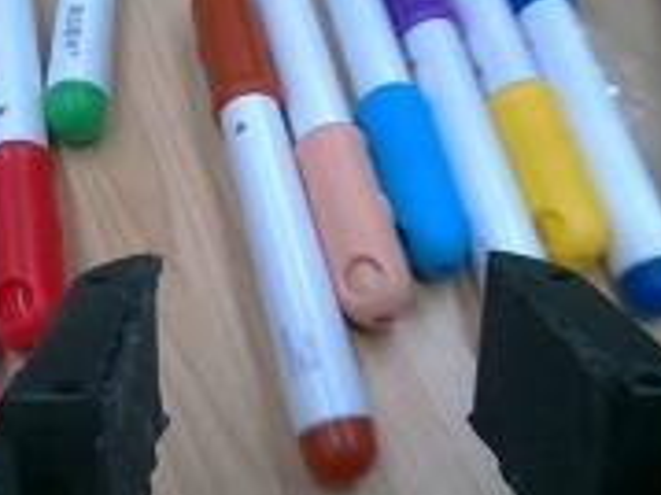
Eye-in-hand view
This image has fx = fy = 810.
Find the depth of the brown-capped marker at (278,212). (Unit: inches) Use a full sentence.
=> The brown-capped marker at (278,212) is at a depth of 6.7 in.
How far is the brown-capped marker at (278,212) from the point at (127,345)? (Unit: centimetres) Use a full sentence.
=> Taking depth into account, the brown-capped marker at (278,212) and the point at (127,345) are 9.1 cm apart.
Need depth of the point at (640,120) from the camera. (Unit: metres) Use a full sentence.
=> The z-distance from the camera to the point at (640,120) is 0.218 m.
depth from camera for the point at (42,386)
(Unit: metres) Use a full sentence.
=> The point at (42,386) has a depth from the camera of 0.069 m.
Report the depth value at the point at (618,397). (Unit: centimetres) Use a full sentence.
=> The distance between the lens and the point at (618,397) is 7.4 cm.
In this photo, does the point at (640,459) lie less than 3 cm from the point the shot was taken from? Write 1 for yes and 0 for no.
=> 0
